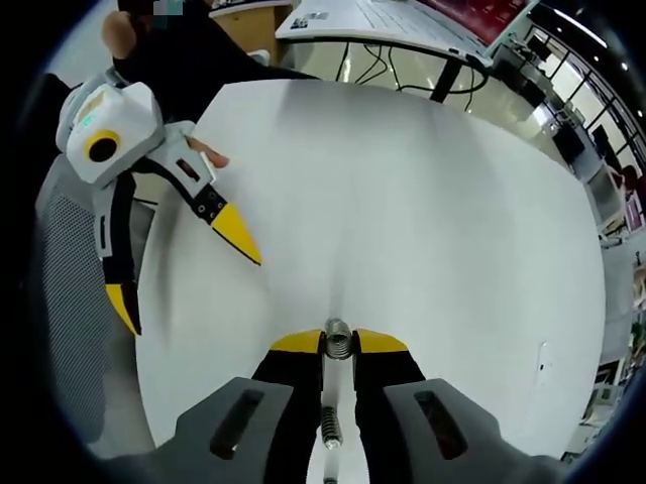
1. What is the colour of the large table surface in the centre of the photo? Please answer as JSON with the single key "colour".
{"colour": "white"}
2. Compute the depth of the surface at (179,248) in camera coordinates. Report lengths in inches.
7.6
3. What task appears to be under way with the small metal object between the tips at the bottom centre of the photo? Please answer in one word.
Holding
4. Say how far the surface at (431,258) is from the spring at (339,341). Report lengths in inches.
5.8
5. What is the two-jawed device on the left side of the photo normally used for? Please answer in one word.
Grasping
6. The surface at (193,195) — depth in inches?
4.9
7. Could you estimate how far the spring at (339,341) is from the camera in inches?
4.3
